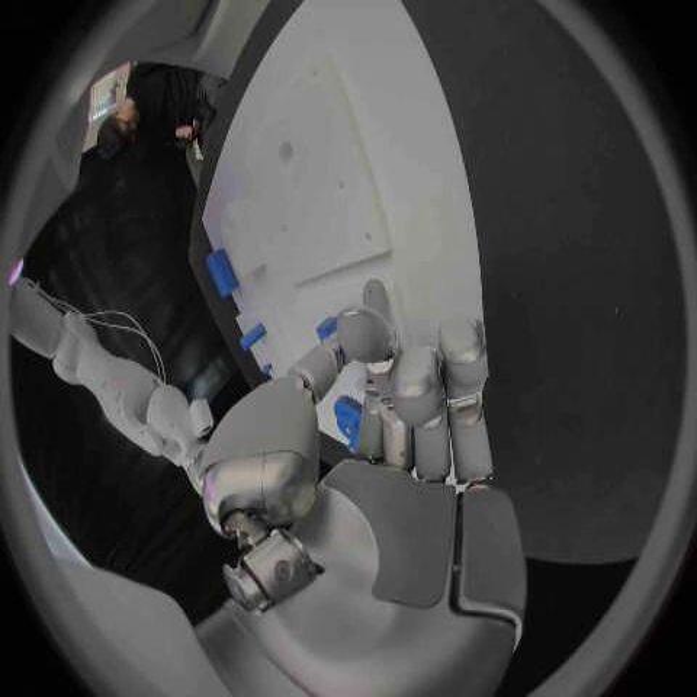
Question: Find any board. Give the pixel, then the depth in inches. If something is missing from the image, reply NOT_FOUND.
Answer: x=312, y=174, 4.4 in

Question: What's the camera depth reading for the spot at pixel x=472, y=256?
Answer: 3.5 in

